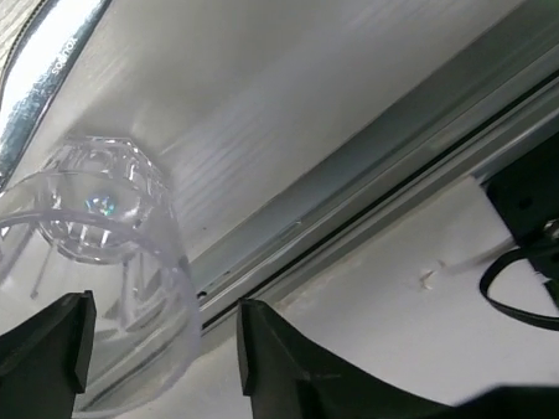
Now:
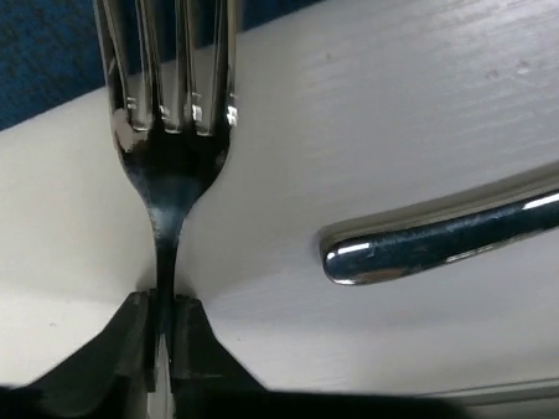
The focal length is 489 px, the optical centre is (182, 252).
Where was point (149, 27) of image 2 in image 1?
out of view
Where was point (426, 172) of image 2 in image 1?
out of view
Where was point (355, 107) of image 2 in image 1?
out of view
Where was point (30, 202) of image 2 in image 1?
out of view
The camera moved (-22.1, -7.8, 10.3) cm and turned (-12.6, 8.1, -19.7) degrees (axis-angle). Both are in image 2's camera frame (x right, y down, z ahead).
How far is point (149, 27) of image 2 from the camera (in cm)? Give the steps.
In image 1: out of view, so can't triangulate
Depth by eye ≈ 9.2 cm
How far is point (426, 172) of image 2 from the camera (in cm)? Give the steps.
In image 1: out of view, so can't triangulate
Depth by eye ≈ 11.1 cm
